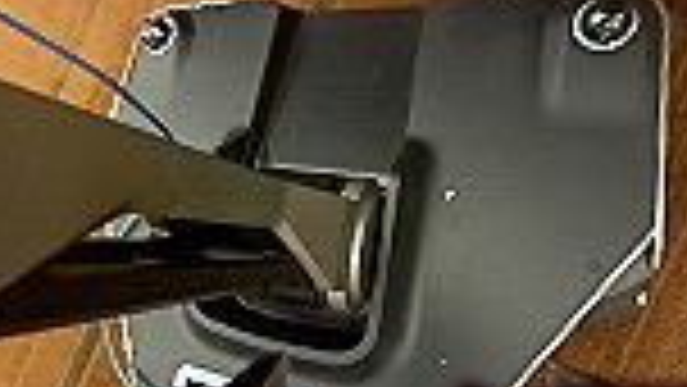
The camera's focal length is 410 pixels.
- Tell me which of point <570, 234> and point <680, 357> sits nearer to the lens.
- Point <570, 234> is in front.
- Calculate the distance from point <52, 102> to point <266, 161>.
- I get 35 centimetres.
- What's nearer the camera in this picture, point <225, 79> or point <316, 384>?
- The nearer one is point <316, 384>.
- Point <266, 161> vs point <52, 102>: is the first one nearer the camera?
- No
